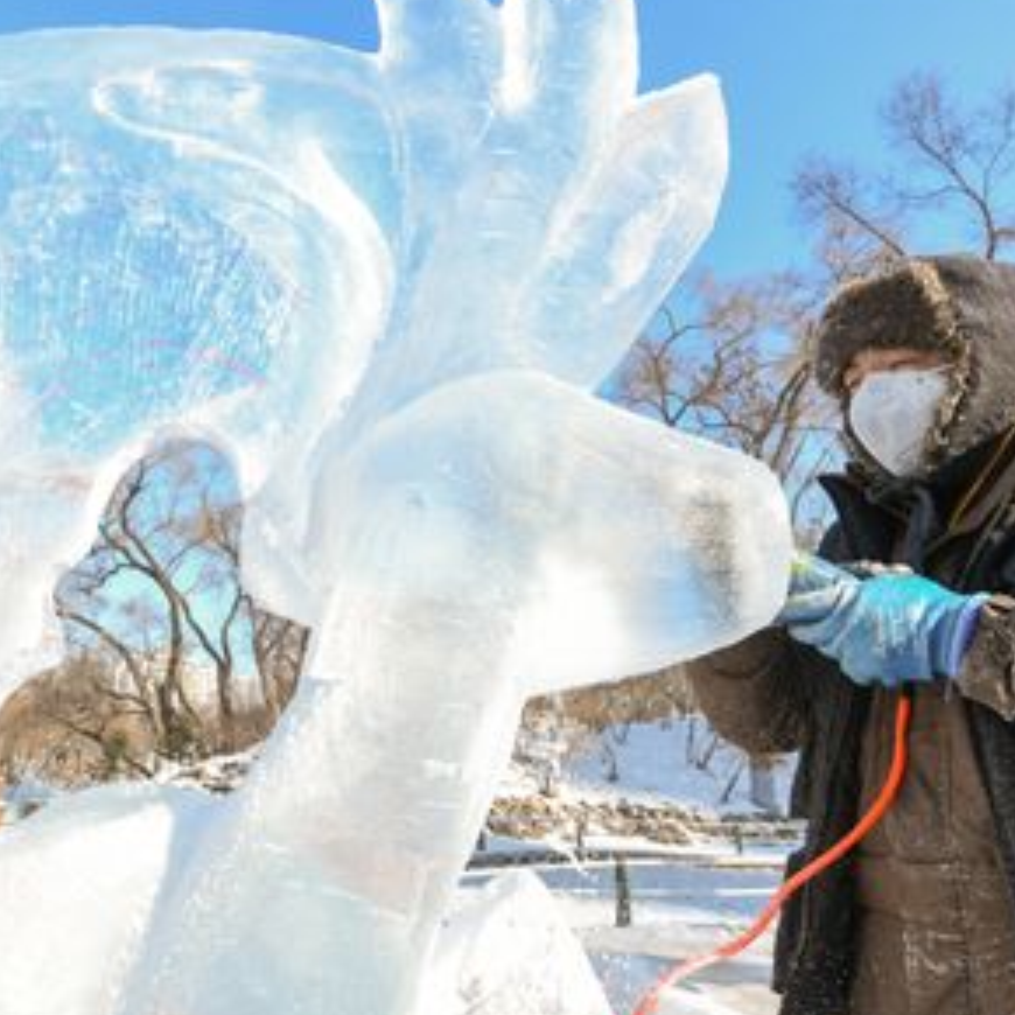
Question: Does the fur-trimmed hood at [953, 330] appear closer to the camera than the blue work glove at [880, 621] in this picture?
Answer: No

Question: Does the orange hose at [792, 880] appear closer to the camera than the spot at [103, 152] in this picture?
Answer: No

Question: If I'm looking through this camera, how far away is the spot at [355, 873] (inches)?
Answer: 34.1 in

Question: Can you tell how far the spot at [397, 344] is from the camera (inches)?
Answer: 39.8 in

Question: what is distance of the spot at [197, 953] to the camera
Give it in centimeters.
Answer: 85.3 cm

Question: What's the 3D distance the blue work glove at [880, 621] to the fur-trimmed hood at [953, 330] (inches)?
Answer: 17.6 in

